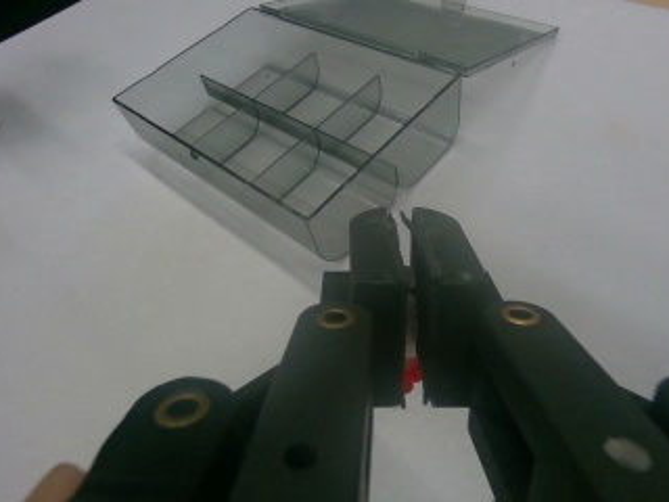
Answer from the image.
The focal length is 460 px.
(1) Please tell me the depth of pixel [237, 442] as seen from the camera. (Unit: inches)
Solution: 2.4 inches
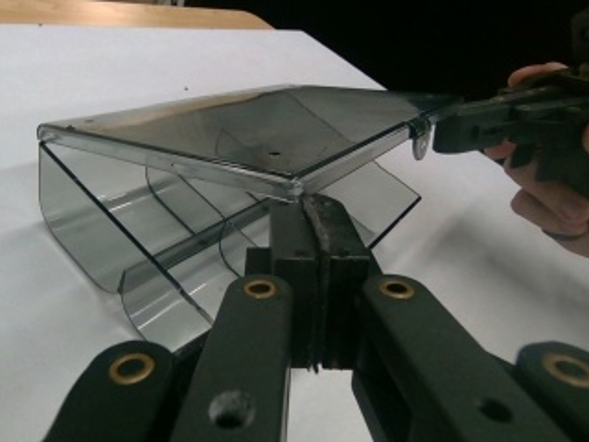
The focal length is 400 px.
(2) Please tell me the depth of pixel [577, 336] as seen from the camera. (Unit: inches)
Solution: 12.5 inches
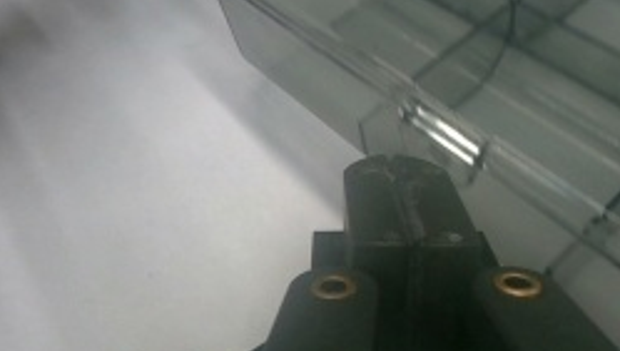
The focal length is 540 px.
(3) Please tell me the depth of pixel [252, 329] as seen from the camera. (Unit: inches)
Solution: 5.5 inches
